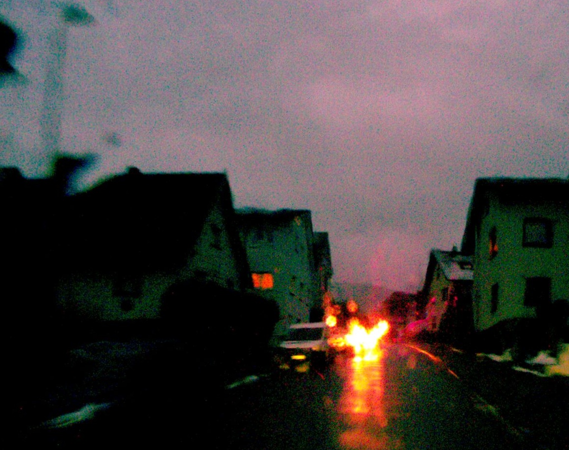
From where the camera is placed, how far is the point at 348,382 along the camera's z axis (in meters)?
12.5

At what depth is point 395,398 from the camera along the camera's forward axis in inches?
371

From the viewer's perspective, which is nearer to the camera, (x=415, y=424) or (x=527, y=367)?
(x=415, y=424)

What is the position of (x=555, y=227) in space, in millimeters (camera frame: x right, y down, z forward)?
(12397, -153, 20274)

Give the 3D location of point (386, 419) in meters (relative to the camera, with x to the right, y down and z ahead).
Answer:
(1.59, 3.04, 7.11)

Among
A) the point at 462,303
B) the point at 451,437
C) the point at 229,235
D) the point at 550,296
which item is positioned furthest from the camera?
the point at 462,303

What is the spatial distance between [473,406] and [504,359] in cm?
1072

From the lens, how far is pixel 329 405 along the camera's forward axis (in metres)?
9.10

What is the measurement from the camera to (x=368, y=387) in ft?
37.4

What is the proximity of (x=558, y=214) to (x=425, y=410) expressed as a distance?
54.7 feet

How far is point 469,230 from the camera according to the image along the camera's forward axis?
2900 cm

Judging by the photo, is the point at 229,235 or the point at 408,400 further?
the point at 229,235

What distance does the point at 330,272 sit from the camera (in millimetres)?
67975

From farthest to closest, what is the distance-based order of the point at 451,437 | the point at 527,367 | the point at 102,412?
the point at 527,367 > the point at 451,437 > the point at 102,412

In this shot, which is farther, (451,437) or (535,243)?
(535,243)

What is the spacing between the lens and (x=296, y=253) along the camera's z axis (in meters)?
35.2

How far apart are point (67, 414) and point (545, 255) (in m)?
20.5

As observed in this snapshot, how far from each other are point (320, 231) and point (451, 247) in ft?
58.7

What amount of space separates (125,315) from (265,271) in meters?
13.5

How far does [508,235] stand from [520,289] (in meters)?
2.55

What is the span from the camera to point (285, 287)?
31.8 metres

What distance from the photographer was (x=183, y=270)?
2023 centimetres

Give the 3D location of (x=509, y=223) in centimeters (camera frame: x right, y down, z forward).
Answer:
(1031, -33, 2087)
